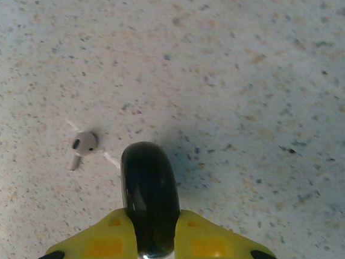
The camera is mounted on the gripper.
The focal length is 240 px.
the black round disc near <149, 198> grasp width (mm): 20
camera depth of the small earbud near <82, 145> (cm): 13.7
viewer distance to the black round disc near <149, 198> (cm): 8.2
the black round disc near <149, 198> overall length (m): 0.045
